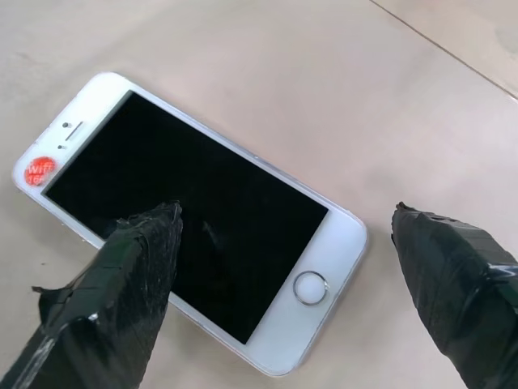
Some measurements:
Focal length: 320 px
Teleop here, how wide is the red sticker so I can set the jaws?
0.5 inches.
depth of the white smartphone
5.2 inches.
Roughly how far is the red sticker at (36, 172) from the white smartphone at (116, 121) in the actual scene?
1.4 inches.
